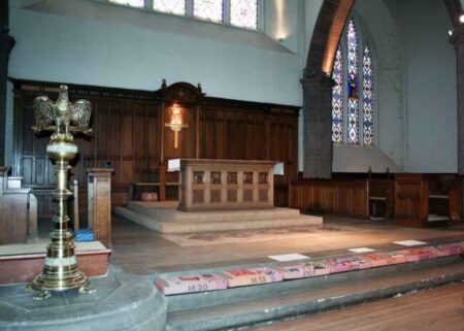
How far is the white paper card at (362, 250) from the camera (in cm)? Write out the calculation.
Edges: (347, 250), (374, 250)
True span ≈ 30.4 cm
Apparent span = 374 - 347 = 27 px
Focal length ≈ 430 px
Distance from the camera = focal length · true span / apparent span = 430 · 30.4 / 27 = 484.1 cm
